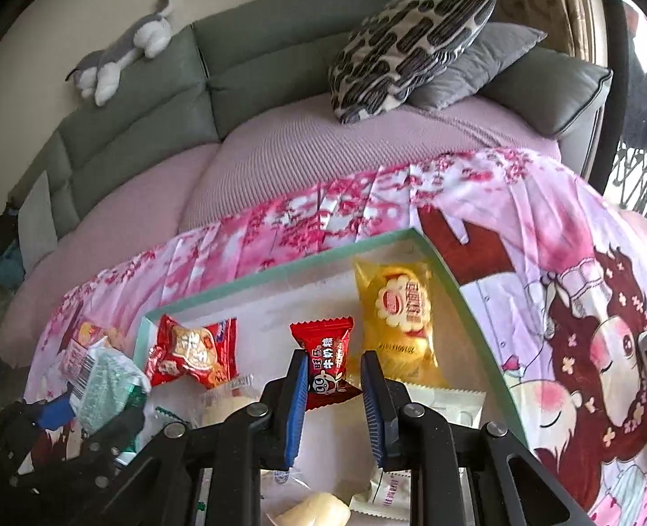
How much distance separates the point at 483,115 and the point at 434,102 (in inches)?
4.04

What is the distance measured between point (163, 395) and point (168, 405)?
13mm

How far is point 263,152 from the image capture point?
1.636ft

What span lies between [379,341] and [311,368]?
5.3cm

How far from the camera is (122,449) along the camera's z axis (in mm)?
94

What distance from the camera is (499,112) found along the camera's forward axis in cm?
42.1

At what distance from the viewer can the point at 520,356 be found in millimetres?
154

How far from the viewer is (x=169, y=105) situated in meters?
0.759

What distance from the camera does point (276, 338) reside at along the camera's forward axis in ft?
0.726

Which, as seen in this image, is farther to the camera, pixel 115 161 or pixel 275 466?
pixel 115 161

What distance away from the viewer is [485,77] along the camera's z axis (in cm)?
40.0

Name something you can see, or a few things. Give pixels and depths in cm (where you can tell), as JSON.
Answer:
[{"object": "tray", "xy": [282, 274], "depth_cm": 24.3}, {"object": "pink printed cloth", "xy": [529, 239], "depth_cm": 22.0}, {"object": "plush toy", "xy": [121, 55]}, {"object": "small red candy packet", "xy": [329, 364], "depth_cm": 11.2}, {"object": "yellow packet", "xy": [399, 310], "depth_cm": 15.6}]

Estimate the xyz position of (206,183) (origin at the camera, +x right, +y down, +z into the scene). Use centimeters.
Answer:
(-23.5, -16.3, 50.2)

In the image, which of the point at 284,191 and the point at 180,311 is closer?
the point at 180,311

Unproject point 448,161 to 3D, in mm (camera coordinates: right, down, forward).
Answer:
(172, -144, 337)

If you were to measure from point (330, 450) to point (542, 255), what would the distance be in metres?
0.250

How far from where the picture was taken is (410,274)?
0.579 ft
